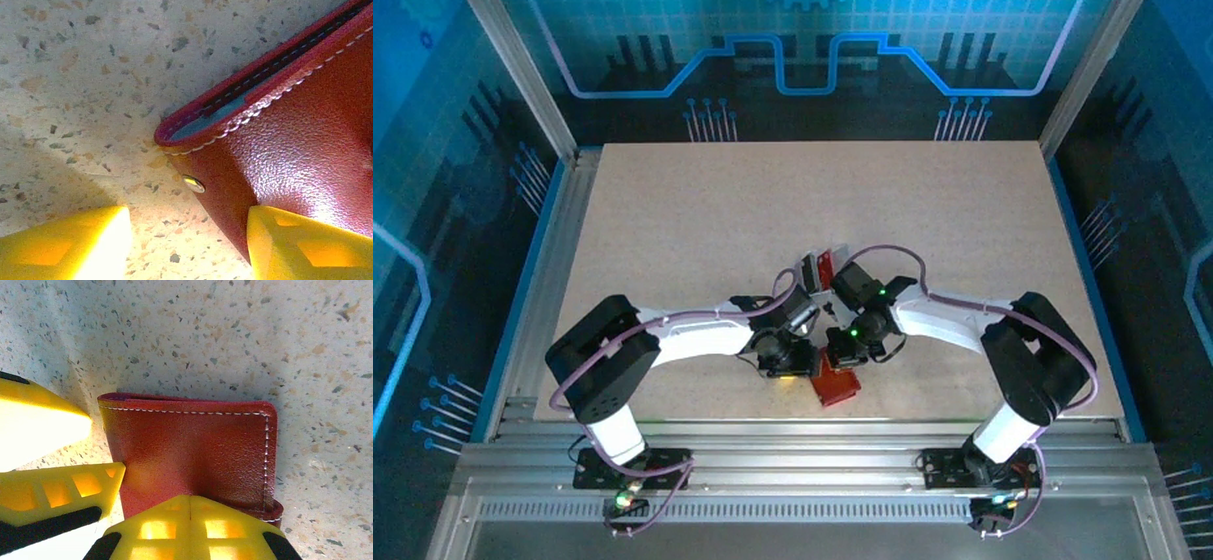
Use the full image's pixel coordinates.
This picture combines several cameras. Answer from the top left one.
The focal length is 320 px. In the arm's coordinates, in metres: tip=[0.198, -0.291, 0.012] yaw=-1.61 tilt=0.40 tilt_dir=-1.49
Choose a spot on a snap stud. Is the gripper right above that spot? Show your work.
Snap stud: pixel (194, 184)
Where the gripper would land: (179, 208)
Error right in the image ≈ -0.001 m
Error up in the image ≈ 0.017 m
Image right, in the arm's axes = (cos(yaw), sin(yaw)) = (cos(-1.61), sin(-1.61)) = (-0.039, -0.999)
Image up, in the arm's axes = (-sin(yaw), cos(yaw)) = (0.999, -0.039)
Move = error right × image right + error up × image up = -0.001 × (-0.039, -0.999) + 0.017 × (0.999, -0.039) = (0.017, 0.000) m
Goal = tip + move = (0.198, -0.291) + (0.017, 0.000) = (0.215, -0.291) m
Length of the move = √(0.017² + 0.000²) = 0.017 m
Lined up (within 0.02 m)? 0.017 < 0.02, so yes
